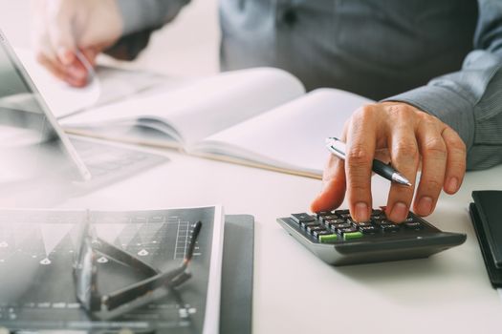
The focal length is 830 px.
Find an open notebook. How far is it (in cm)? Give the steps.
Position in the image: (229, 119)
Edges: (56, 111), (366, 102)
Size in pixels = sqrt((366 - 56)^2 + (111 - 102)^2) = 310 px
Physical size: about 37.1 cm
Distance = focal length * physical size / size in pixels = 830 * 37.1 / 310 = 99.3 cm
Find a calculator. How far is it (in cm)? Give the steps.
Position in the image: (367, 238)
Edges: (277, 220), (463, 241)
Size in pixels = sqrt((463 - 277)^2 + (241 - 220)^2) = 187 px
Physical size: about 15.7 cm
Distance = focal length * physical size / size in pixels = 830 * 15.7 / 187 = 69.7 cm
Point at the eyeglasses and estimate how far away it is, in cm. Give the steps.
Position in the image: (129, 260)
Edges: (74, 278), (187, 270)
Size in pixels = sqrt((187 - 74)^2 + (278 - 270)^2) = 113 px
Physical size: about 8.6 cm
Distance = focal length * physical size / size in pixels = 830 * 8.6 / 113 = 63.2 cm
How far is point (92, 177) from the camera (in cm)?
87.3
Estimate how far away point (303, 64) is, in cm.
139.8
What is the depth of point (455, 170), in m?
0.783
